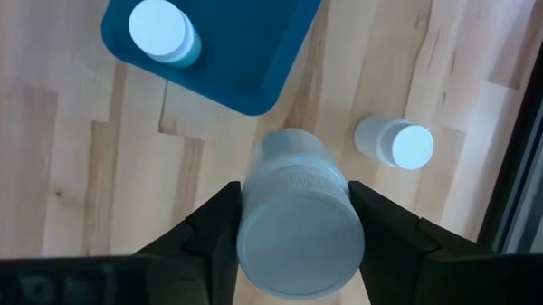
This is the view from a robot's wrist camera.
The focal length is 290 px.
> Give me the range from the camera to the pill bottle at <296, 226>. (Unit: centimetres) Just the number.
7.7
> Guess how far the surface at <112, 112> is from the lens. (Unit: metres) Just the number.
0.263
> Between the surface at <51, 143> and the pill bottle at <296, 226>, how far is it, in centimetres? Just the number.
27.6
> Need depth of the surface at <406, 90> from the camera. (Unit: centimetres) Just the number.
29.3
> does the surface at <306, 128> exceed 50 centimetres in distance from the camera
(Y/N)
N
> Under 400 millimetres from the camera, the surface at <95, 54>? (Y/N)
Y
